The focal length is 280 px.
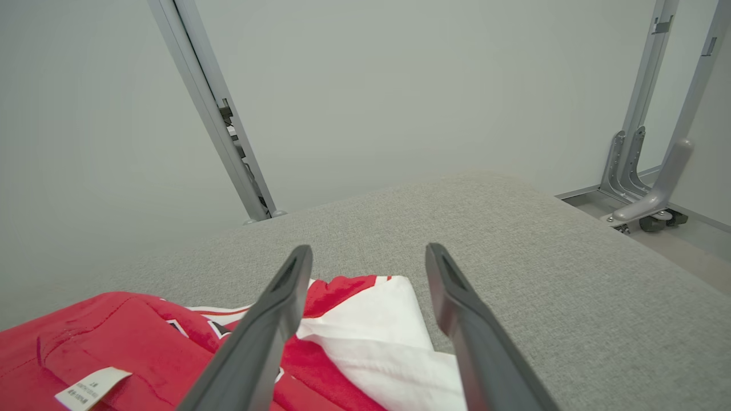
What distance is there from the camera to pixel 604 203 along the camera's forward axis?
0.84 meters

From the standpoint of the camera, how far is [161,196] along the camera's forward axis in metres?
0.57

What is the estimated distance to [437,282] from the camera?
0.09 meters

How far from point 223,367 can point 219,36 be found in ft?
1.89

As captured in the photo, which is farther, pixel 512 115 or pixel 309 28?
pixel 512 115

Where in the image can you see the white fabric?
(371, 325)

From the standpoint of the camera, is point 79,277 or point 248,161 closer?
point 79,277

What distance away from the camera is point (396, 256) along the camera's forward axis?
268 mm

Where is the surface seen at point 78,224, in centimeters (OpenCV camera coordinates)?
(-58.4, 4.0, 55.7)

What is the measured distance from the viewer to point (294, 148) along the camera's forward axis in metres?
0.60

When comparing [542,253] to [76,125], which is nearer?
[542,253]

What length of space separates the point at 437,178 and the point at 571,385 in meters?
0.30

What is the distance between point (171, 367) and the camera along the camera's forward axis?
17.7 centimetres

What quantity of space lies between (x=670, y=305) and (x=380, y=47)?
21.30 inches

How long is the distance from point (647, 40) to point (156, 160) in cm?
110.4

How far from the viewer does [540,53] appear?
0.59 meters

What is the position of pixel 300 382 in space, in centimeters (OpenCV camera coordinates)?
(-3.8, 10.6, 16.7)

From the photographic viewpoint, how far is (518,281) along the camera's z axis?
226 mm
